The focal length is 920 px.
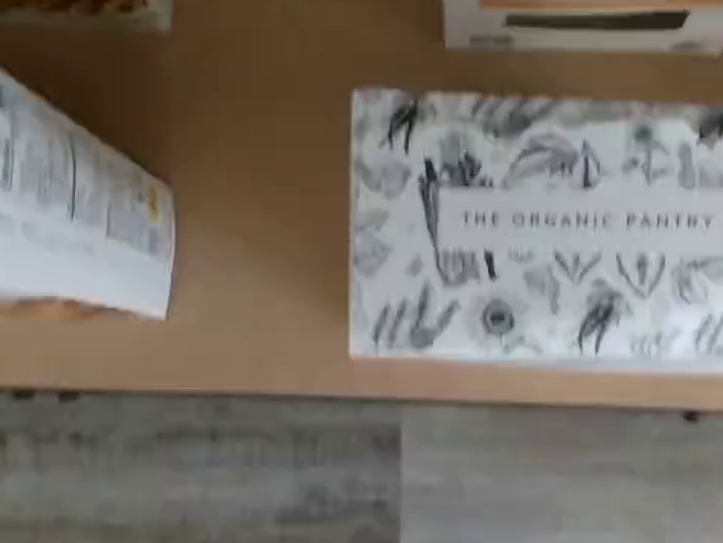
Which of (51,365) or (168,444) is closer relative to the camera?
(51,365)

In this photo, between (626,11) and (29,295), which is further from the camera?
(626,11)

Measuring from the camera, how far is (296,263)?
15.87 inches

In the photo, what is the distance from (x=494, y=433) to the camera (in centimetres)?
46.3

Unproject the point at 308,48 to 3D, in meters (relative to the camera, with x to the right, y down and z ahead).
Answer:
(-0.023, -0.100, 0.413)

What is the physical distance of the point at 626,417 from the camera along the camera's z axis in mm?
459

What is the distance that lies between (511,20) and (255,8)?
0.403ft

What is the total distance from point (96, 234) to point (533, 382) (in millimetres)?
190

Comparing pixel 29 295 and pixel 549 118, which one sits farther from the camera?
pixel 29 295

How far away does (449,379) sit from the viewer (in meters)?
0.39

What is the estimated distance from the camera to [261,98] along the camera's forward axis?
412 mm

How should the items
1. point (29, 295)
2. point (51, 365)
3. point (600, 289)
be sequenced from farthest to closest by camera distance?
1. point (51, 365)
2. point (29, 295)
3. point (600, 289)

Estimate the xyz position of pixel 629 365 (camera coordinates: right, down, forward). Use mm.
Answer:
(72, 25, 244)

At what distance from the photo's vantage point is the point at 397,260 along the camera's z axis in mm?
216

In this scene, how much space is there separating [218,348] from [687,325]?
23.7 centimetres

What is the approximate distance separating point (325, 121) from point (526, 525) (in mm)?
222

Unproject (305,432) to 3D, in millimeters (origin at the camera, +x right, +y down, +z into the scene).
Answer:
(-28, 82, 469)

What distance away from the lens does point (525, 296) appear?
0.21 meters

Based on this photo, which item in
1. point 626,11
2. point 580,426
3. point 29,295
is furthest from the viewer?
point 580,426

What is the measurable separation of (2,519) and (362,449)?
18.7 cm

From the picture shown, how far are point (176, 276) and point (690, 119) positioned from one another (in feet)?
0.84

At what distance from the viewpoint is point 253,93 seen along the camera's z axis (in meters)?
0.41

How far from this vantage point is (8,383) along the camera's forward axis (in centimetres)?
40.7
